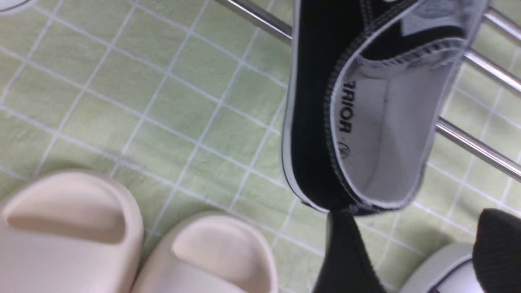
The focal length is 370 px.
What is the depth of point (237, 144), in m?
0.315
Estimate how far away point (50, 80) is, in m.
0.285
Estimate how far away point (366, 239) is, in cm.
33.8
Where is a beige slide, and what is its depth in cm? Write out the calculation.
Pixel: (212, 256)
Edges: (152, 252), (271, 252)
Size in the image = 271 - 152 = 119 px
Real size ~ 9.1 cm
Depth = focal length * real size / size in the image = 370 * 9.1 / 119 = 28.3 cm
